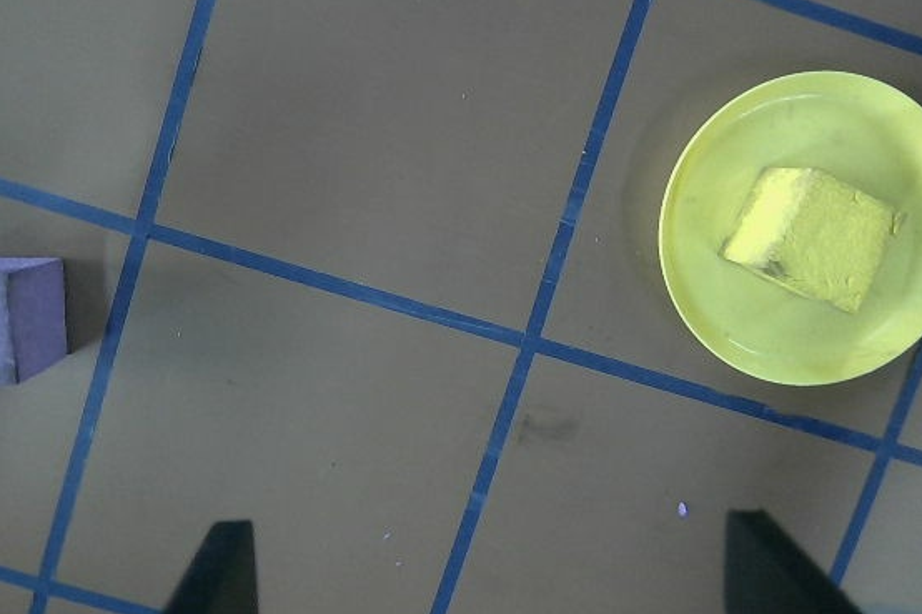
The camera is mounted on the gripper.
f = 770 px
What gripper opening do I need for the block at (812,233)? 0.081 m
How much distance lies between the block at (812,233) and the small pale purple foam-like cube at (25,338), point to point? 0.425 m
